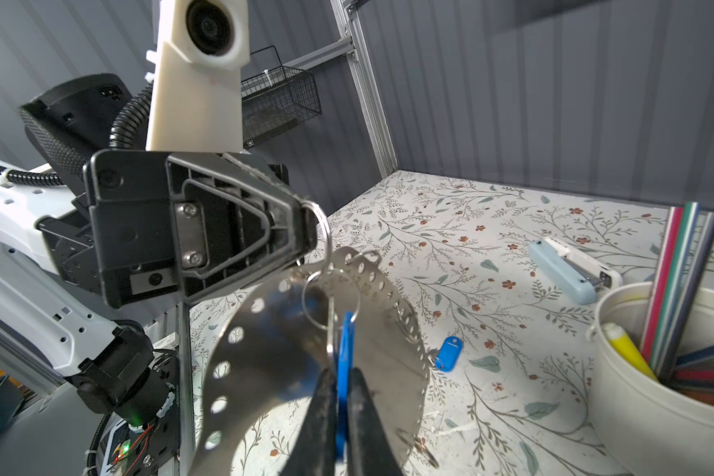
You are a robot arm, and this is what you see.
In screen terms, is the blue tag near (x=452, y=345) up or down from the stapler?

Down.

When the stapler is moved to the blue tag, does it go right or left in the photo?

Left.

